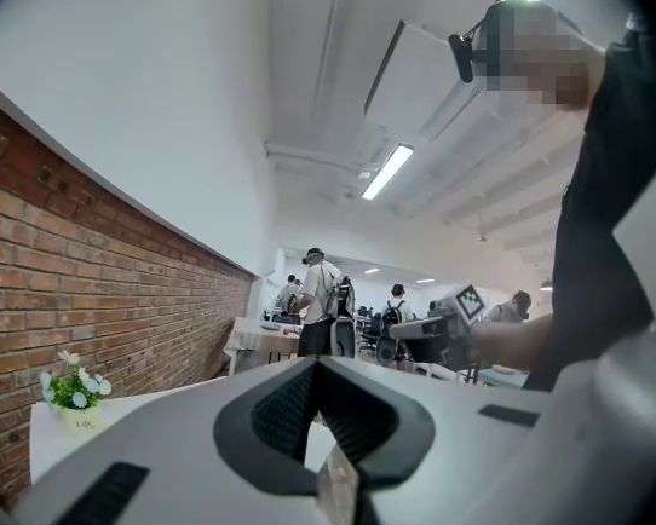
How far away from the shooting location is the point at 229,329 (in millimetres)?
2207

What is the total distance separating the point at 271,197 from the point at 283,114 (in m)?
1.396

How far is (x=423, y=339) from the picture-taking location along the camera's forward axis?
313 millimetres

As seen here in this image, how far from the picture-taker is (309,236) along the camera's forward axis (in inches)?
144.54

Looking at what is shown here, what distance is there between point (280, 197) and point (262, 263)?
1.440m

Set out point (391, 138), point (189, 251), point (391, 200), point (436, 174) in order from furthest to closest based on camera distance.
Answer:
point (391, 200), point (436, 174), point (391, 138), point (189, 251)

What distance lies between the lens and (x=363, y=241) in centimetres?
392.7

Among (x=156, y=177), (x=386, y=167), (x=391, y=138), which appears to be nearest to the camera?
(x=156, y=177)

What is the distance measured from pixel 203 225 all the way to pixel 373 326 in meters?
4.340

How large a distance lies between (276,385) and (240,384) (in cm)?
1.6

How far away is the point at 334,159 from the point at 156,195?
192.5 centimetres

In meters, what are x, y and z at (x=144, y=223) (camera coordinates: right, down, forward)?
(-0.852, -0.196, 0.609)

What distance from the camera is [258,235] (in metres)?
2.487

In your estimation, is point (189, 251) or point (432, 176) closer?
point (189, 251)

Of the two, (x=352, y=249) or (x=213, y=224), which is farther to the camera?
(x=352, y=249)

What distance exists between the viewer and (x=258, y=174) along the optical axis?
6.176ft

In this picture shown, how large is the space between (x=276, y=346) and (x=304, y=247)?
220.3 cm

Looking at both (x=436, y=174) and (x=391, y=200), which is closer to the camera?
(x=436, y=174)

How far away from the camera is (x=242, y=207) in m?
1.629

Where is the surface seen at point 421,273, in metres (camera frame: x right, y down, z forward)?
(2.307, 0.271, 4.278)

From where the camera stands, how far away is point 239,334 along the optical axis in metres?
1.628

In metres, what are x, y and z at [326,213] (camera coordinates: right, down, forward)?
(-0.030, -1.034, 3.781)

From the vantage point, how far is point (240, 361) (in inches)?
97.80
